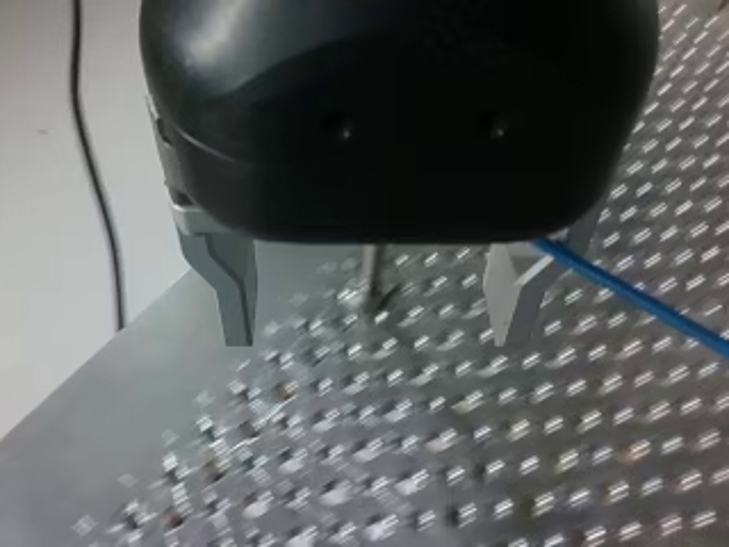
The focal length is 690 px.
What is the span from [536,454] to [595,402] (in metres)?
0.035

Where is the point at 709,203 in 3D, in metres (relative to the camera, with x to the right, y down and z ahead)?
(0.167, -0.033, 0.349)

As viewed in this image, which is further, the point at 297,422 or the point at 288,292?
the point at 288,292

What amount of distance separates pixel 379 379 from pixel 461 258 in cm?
7.3

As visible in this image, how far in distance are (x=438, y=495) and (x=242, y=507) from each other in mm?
71

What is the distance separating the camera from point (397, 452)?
25.9 cm

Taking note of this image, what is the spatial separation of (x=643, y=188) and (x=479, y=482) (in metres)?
0.181

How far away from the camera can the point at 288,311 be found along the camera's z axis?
0.293 m

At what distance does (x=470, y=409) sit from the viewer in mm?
271

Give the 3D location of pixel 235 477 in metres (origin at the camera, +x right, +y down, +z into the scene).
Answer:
(-0.047, 0.075, 0.249)

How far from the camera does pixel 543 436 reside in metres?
0.267

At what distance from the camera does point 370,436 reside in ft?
0.861

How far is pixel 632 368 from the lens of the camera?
0.288 meters

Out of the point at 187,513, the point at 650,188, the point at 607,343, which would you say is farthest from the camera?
the point at 650,188

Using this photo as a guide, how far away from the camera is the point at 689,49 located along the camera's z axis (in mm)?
422

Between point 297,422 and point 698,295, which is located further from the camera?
point 698,295

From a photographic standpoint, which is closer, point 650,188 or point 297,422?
point 297,422

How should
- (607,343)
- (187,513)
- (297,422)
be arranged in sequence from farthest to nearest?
(607,343) → (297,422) → (187,513)

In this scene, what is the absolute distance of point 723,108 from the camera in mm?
391

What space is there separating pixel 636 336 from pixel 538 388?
0.052 metres

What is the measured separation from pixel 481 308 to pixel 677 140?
0.158m

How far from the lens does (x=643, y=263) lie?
322 mm

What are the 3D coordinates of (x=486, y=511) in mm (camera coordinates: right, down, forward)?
(43, 85, 248)
